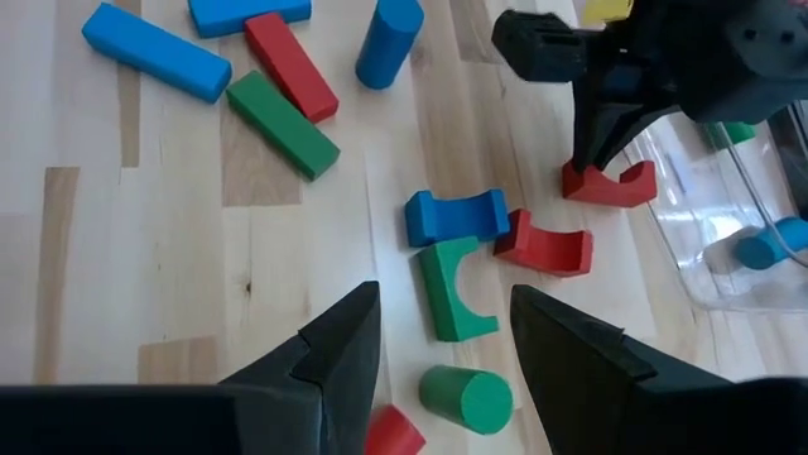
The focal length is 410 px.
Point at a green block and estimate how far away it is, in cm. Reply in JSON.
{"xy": [259, 103], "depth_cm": 25.0}
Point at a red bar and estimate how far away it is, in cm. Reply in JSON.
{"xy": [273, 43], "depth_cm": 26.1}
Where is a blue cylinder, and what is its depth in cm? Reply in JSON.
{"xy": [397, 20], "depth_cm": 24.1}
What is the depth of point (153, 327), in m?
0.215
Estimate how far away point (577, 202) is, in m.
0.327
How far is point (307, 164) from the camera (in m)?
0.250
